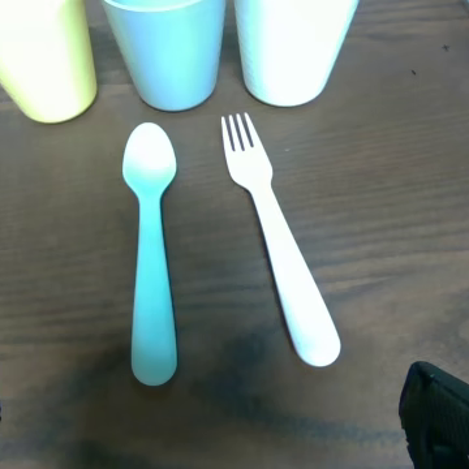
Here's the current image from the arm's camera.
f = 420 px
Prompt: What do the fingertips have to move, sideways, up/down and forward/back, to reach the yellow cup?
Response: 3.5 inches to the left, 2.8 inches up and 7.1 inches forward

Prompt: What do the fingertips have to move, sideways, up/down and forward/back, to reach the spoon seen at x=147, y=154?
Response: 1.1 inches to the left, 0.0 inches up and 7.5 inches forward

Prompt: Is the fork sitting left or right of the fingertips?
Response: right

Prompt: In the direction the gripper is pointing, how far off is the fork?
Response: 3.7 inches

